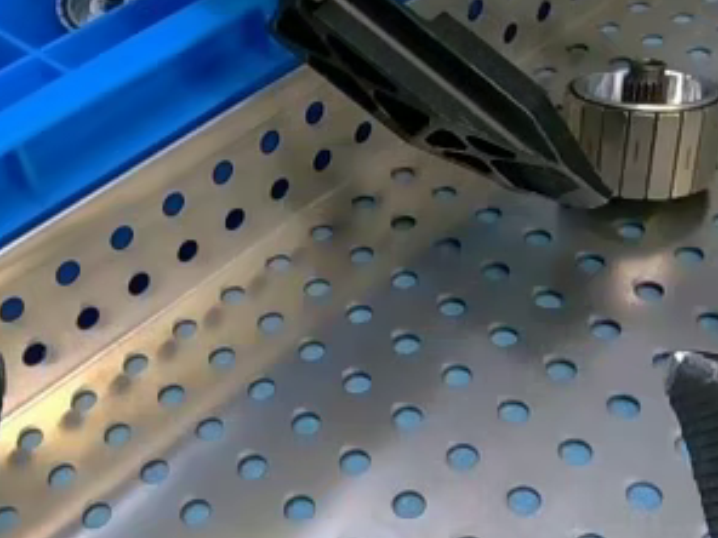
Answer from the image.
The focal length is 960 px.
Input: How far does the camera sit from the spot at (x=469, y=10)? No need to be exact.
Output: about 27 centimeters
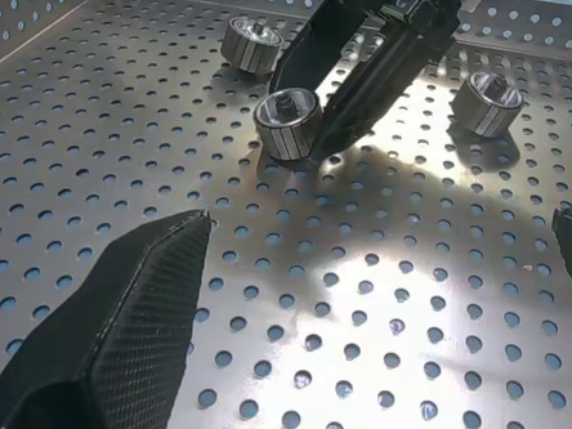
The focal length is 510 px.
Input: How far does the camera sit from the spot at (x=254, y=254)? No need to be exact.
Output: about 23 centimeters
